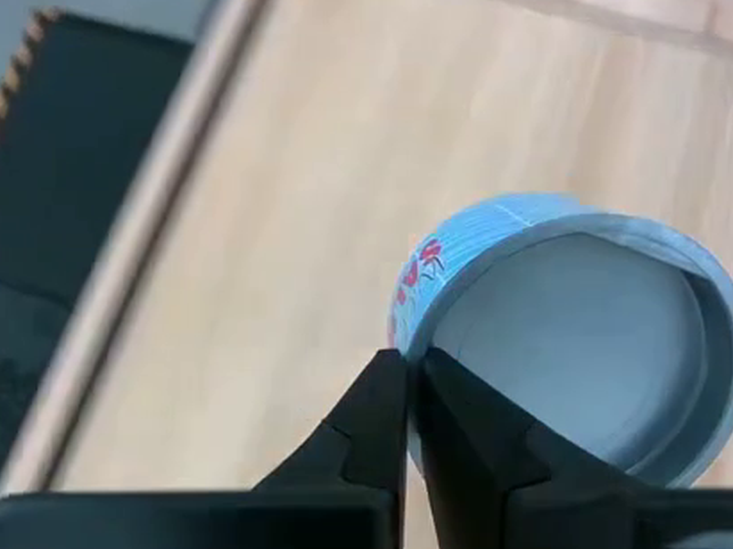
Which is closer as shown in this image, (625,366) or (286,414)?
(625,366)

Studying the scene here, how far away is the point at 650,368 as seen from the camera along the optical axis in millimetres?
122

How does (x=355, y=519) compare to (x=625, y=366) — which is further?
(x=625, y=366)

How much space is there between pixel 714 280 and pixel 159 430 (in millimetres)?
167

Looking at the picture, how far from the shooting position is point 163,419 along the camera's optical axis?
19.4cm

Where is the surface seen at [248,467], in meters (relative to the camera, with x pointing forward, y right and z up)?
(0.188, -0.039, -0.063)

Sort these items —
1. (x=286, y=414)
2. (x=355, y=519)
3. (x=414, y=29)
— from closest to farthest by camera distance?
(x=355, y=519), (x=286, y=414), (x=414, y=29)

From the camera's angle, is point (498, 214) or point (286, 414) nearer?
point (498, 214)

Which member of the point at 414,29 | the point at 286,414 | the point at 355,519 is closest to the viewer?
the point at 355,519

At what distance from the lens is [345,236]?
0.199 metres

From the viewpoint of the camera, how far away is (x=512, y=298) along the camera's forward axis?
11.8 cm

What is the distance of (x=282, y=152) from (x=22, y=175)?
71.2cm

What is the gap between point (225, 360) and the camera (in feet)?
0.641

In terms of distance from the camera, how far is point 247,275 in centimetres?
20.0

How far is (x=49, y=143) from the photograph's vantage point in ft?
2.565

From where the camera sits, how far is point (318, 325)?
0.194 m

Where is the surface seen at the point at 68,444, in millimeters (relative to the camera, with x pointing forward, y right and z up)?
(198, -104, -59)

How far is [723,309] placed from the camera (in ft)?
0.372

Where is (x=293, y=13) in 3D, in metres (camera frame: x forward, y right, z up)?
(0.219, -0.028, 0.100)

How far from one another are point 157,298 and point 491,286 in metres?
0.131

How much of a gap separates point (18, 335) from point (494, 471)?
590 millimetres

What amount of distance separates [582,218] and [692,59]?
189 millimetres

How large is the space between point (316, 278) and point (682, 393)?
4.53 inches
